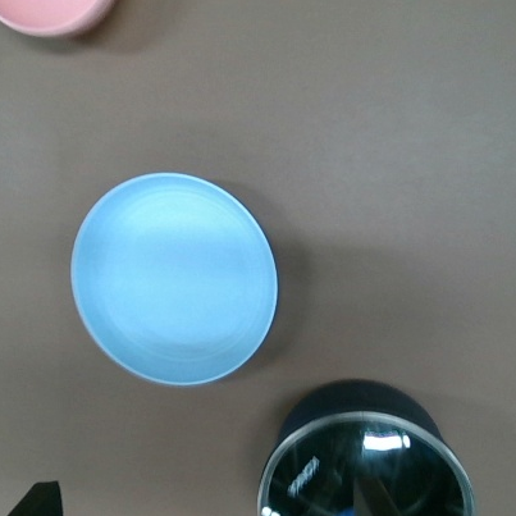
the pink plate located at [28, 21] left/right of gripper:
left
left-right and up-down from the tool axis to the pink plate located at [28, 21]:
left: 173 mm, up: 279 mm
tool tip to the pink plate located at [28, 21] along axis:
303 mm
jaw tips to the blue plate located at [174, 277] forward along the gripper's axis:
324 mm
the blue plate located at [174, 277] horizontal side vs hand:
left
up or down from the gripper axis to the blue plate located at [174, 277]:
up
